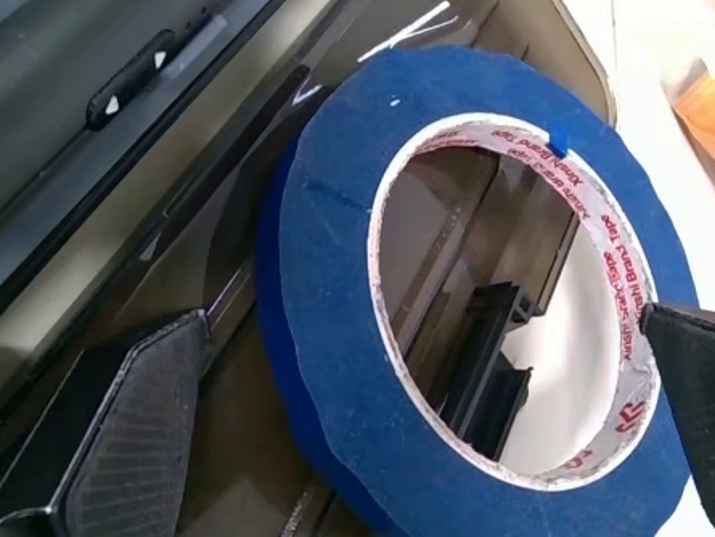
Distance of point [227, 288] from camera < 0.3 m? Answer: yes
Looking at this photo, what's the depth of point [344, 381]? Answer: approx. 0.103 m
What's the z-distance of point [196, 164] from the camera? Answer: approx. 0.114 m
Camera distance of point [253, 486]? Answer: approx. 0.108 m
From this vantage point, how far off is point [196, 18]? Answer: approx. 0.101 m
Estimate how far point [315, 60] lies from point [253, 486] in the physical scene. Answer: approx. 0.090 m
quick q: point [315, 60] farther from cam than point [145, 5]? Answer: yes
